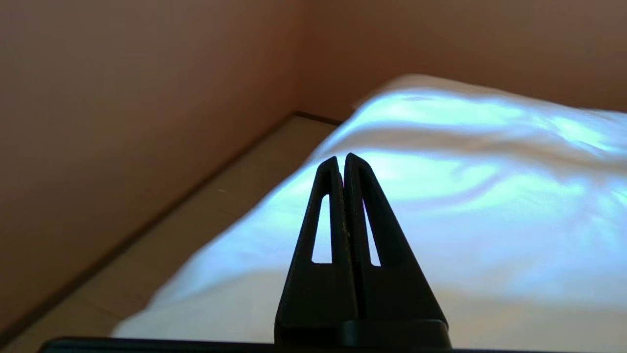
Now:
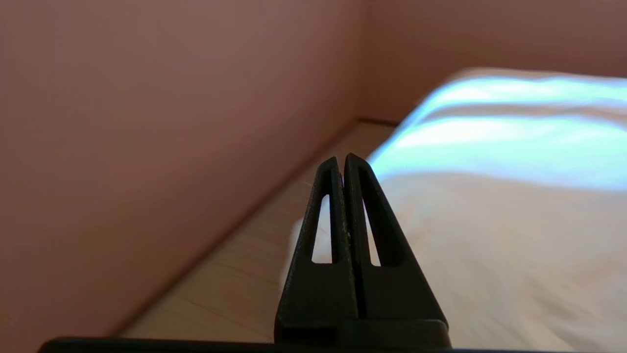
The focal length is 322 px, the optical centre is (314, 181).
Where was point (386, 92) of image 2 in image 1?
[326, 87]
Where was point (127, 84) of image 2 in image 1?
out of view
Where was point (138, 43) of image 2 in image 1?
out of view
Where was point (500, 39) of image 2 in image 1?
[444, 45]
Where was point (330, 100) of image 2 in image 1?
[261, 92]
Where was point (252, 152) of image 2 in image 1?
[145, 155]
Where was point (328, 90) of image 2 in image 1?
[258, 81]
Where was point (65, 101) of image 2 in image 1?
out of view
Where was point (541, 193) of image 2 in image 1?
[460, 311]
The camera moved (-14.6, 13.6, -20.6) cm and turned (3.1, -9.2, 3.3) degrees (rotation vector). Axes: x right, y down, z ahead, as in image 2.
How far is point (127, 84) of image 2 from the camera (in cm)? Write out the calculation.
Same point in image 1: out of view, so can't triangulate
Depth by eye: about 86.9 cm
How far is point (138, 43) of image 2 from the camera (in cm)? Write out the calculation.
Same point in image 1: out of view, so can't triangulate
Depth by eye: about 87.7 cm
